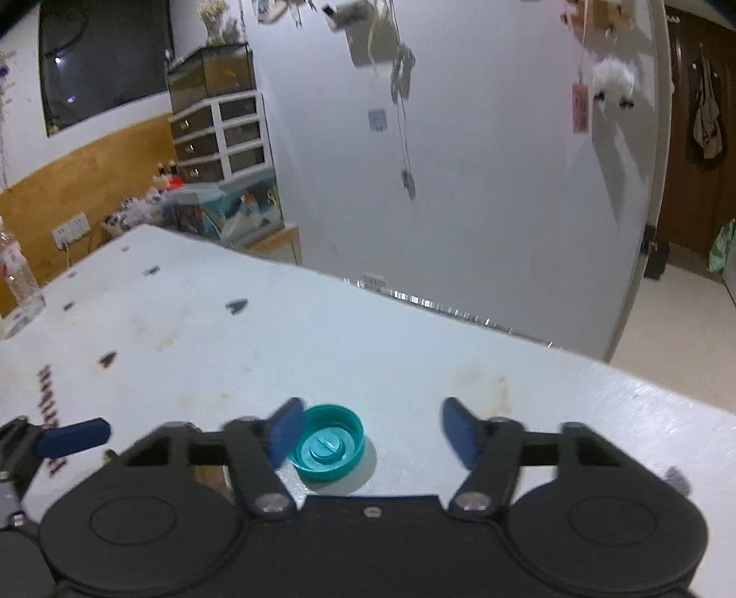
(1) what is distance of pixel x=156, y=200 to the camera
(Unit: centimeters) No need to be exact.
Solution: 101 centimeters
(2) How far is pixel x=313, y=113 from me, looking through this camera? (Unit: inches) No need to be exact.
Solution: 35 inches
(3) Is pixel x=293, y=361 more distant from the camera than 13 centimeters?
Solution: yep
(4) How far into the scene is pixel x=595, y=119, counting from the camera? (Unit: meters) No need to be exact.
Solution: 0.48 meters
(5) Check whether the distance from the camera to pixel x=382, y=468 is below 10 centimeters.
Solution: nope
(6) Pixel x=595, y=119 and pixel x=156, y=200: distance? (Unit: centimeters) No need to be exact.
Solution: 134 centimeters
